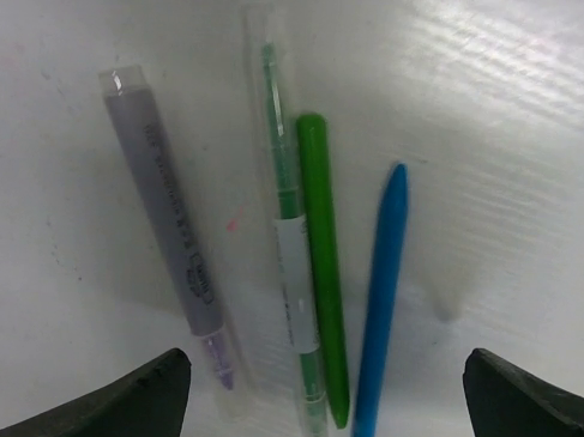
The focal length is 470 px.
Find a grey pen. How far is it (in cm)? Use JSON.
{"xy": [130, 102], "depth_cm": 12.7}
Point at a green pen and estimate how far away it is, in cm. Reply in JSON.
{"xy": [311, 126], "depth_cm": 12.7}
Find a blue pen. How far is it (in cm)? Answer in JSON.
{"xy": [393, 207], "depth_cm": 13.8}
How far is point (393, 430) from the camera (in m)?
0.185
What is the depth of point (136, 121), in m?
0.129
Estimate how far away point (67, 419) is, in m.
0.088
